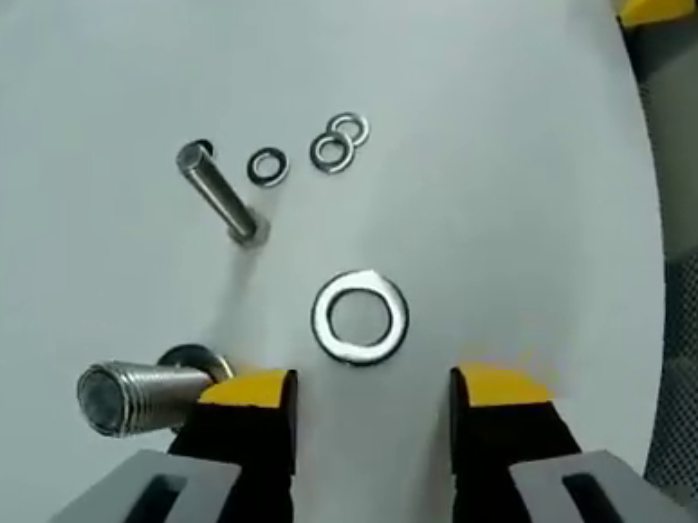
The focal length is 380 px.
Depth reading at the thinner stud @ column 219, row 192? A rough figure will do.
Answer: Measured from the camera, the thinner stud @ column 219, row 192 is 11 centimeters away.
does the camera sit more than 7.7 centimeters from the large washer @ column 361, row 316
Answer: yes
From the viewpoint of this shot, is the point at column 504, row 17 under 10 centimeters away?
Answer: no
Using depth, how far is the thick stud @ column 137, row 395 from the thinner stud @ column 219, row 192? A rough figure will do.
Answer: In the real scene, the thick stud @ column 137, row 395 and the thinner stud @ column 219, row 192 are separated by 7 centimeters, point to point.
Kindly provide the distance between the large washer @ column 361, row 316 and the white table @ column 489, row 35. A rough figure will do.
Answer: The actual distance between the large washer @ column 361, row 316 and the white table @ column 489, row 35 is close to 17 centimeters.
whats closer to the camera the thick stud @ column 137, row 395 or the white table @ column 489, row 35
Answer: Depth-wise, of the thick stud @ column 137, row 395 and the white table @ column 489, row 35, the nearer is the thick stud.
